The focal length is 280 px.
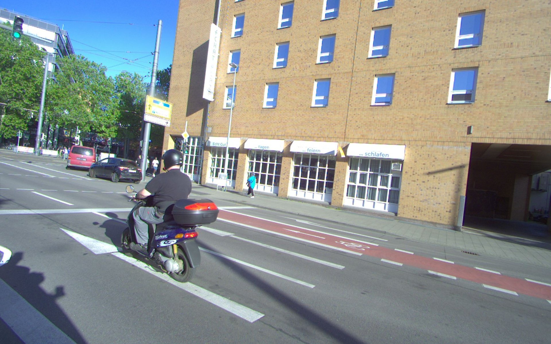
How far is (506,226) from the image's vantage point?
59.2ft

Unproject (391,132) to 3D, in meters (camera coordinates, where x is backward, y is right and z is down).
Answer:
(-15.99, 6.45, -2.55)

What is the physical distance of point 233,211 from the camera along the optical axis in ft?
39.6

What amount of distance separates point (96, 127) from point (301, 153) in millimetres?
53756

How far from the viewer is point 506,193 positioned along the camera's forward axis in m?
26.0

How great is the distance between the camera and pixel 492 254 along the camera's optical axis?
974cm

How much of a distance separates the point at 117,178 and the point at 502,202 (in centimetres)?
3210

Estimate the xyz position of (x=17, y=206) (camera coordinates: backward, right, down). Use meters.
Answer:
(-7.18, -6.56, 0.65)

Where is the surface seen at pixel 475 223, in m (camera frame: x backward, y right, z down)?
(-17.79, 12.48, 2.66)

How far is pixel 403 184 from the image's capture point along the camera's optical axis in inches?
610

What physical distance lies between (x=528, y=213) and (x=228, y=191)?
26958mm

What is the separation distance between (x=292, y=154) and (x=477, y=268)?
13.1m

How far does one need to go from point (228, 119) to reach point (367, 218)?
516 inches

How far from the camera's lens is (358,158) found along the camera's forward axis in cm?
1712

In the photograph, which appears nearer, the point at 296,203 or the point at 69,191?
the point at 69,191

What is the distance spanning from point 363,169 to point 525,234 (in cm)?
905

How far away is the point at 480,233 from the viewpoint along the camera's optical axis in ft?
45.2

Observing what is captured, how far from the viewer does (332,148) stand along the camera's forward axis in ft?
57.0

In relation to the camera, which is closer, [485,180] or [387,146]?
[387,146]

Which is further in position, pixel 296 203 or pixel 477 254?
pixel 296 203

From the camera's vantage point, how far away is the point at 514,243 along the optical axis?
40.6 ft

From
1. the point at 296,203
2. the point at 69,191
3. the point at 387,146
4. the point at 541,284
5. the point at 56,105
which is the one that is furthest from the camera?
the point at 56,105

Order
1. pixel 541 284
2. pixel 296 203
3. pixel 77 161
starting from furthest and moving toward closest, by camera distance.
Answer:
1. pixel 77 161
2. pixel 296 203
3. pixel 541 284
